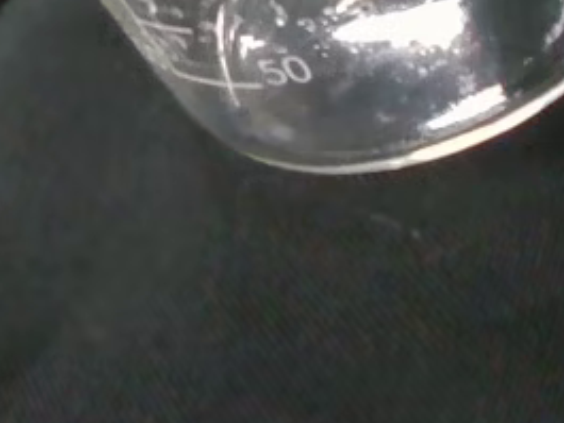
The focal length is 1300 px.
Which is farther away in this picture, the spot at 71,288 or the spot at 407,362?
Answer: The spot at 71,288.
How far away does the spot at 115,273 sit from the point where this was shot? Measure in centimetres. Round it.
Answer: Approx. 15 centimeters.
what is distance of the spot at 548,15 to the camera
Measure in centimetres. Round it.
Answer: Approx. 14 centimeters.
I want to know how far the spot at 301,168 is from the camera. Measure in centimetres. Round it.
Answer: Approx. 15 centimeters.
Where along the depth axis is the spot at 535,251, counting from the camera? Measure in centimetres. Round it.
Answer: Approx. 13 centimeters.
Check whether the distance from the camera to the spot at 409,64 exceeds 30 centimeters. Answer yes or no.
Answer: No.
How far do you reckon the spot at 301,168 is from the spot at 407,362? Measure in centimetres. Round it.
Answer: Approx. 3 centimeters.
